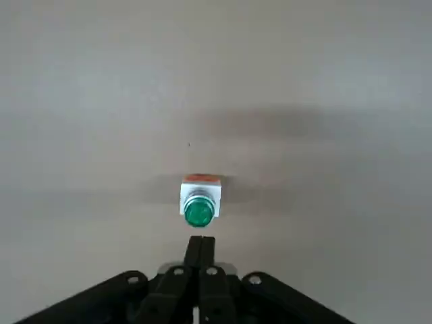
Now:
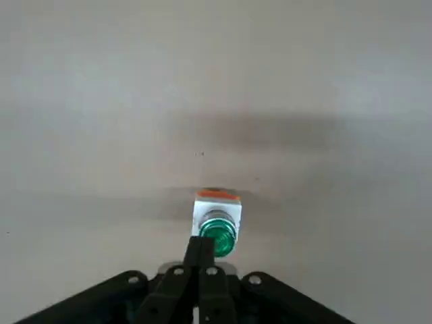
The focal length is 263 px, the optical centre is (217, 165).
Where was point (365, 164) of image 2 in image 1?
[335, 149]
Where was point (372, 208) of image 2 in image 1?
[343, 188]
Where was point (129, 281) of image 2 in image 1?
on the gripper
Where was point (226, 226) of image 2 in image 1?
[206, 202]
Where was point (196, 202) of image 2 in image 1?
[182, 184]
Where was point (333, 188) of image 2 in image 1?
[307, 171]
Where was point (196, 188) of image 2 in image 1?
[183, 174]
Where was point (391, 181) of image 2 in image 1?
[359, 163]
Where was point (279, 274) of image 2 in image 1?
[262, 250]
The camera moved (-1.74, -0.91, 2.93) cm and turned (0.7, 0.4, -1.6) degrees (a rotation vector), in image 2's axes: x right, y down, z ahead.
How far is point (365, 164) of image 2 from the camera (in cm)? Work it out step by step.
Same point in image 1: (335, 149)
Lens distortion: small
With the camera's turn undone = (335, 149) rotated by (-0.7, -0.4, 1.6) degrees = (333, 156)
Parallax in x = 333 - 365 = -32 px
Pixels from centre = 333 - 217 = 116 px
Depth = (focal length * move right - pixels from centre * move ahead) / parallax = (263 * (-1.74) - 116 * 2.93) / (-32) = (-457.62 - 339.88) / (-32) = -797.5 / (-32) = 24.9 cm
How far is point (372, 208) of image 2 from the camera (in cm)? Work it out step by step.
Same point in image 1: (343, 188)
Lens distortion: small
With the camera's turn undone = (343, 188) rotated by (-0.7, -0.4, 1.6) degrees = (340, 195)
Parallax in x = 340 - 372 = -32 px
Pixels from centre = 340 - 217 = 123 px
Depth = (focal length * move right - pixels from centre * move ahead) / parallax = (263 * (-1.74) - 123 * 2.93) / (-32) = (-457.62 - 360.39) / (-32) = -818.01 / (-32) = 25.6 cm
